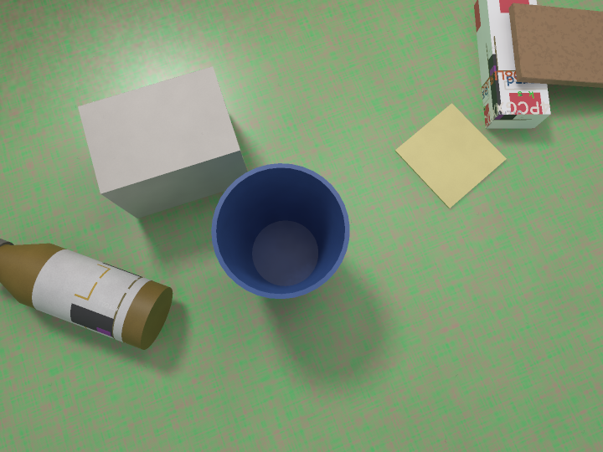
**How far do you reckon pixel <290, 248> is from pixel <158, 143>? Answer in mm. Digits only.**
133

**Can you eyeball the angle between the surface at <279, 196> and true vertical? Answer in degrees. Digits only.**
7

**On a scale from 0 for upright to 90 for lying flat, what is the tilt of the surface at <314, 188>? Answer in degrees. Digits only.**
8

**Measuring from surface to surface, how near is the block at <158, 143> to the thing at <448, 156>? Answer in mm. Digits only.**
128

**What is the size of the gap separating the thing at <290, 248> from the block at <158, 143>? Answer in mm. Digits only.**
28

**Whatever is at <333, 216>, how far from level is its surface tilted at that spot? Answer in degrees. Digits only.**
83

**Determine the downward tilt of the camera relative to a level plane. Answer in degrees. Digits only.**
78

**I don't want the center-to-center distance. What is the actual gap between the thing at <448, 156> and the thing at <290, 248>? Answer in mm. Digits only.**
99

